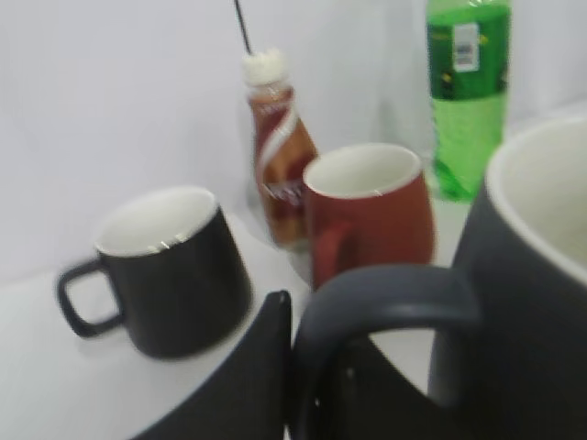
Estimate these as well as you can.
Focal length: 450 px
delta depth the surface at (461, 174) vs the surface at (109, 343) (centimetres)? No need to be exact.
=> 6
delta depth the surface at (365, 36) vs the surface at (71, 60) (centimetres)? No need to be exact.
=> 6
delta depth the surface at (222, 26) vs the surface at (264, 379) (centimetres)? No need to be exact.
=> 30
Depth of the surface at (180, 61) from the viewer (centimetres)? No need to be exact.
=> 38
